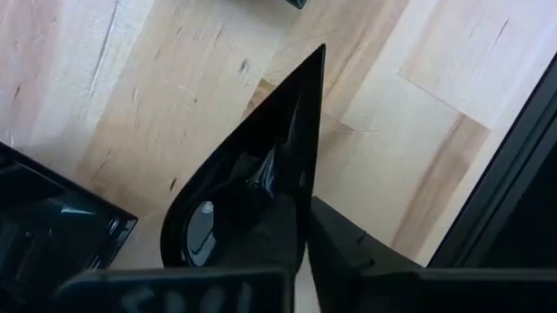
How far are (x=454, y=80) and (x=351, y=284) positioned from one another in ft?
0.30

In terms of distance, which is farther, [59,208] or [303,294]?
[303,294]

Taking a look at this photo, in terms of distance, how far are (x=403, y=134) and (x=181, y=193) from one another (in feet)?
0.28

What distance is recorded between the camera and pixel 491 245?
0.12 m

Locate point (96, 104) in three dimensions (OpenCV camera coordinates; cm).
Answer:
(-6.2, -1.8, 10.0)

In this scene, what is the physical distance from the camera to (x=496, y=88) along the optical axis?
11.3 centimetres

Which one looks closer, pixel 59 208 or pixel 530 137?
pixel 59 208

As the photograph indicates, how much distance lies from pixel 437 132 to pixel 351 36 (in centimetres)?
4.9

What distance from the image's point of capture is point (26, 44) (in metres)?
0.09

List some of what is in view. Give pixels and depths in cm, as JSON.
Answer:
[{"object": "shiny black leaf-shaped plate", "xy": [255, 190], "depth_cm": 10.1}]

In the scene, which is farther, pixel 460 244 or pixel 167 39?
pixel 460 244

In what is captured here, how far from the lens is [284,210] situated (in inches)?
3.60

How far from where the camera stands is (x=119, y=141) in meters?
0.10

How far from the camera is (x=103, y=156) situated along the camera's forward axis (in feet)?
0.34

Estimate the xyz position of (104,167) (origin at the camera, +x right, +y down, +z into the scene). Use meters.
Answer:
(-0.062, 0.004, 0.103)

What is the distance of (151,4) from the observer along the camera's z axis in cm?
9.6

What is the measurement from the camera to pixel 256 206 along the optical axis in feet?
0.33

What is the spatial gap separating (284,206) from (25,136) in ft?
0.30
